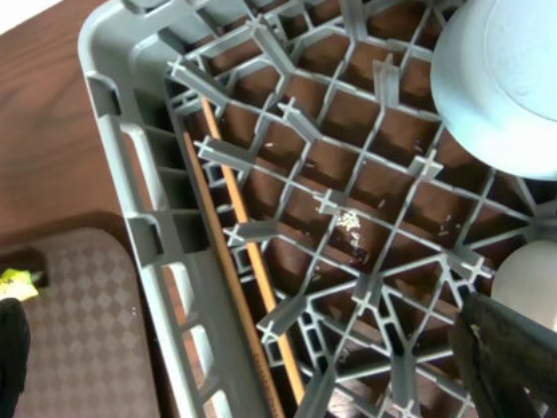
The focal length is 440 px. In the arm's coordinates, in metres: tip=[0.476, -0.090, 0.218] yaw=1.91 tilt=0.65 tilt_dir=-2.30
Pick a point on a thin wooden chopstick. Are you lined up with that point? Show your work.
Thin wooden chopstick: at (293, 370)
Where the gripper would land if it went straight down: (341, 266)
Gap right in the picture ≈ -0.032 m
Gap up in the picture ≈ -0.069 m
Picture right, in the arm's axes = (cos(yaw), sin(yaw)) = (cos(1.91), sin(1.91)) = (-0.333, 0.943)
Picture up, in the arm's axes = (-sin(yaw), cos(yaw)) = (-0.943, -0.333)
Move = gap right * picture right + gap up * picture up = -0.032 * (-0.333, 0.943) + (-0.069) * (-0.943, -0.333) = (0.076, -0.007) m
Goal = tip + move = (0.476, -0.090) + (0.076, -0.007) = (0.552, -0.097) m
Distance to move = sqrt(0.076^2 + (-0.007)^2) = 0.076 m
Lined up (within 0.02 m)? 0.076 >= 0.02, so no
